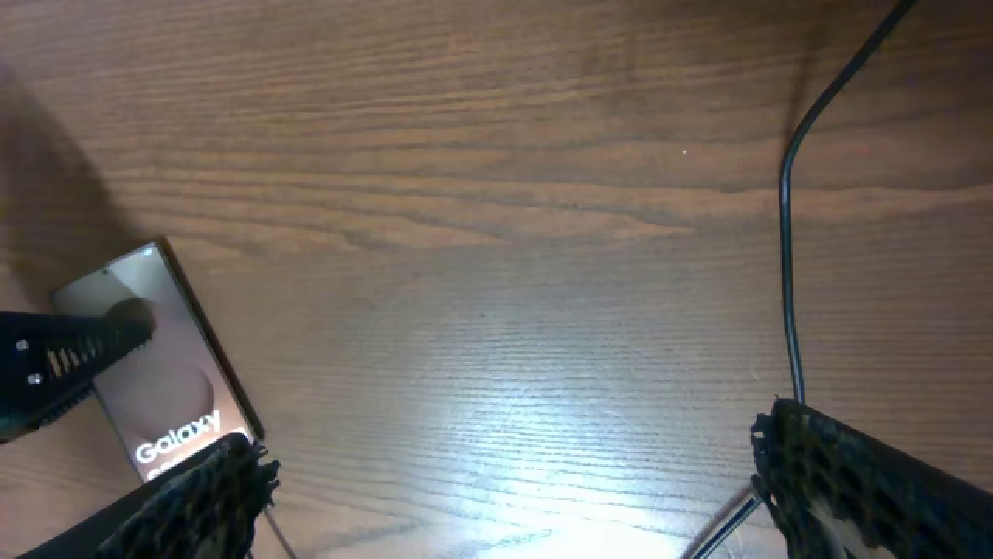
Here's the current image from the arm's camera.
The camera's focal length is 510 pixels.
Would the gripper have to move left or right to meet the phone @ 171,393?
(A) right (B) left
(B)
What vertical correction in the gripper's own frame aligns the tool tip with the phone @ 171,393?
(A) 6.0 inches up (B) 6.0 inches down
(B)
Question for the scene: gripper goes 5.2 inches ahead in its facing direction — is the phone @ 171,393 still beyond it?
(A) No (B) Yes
(B)
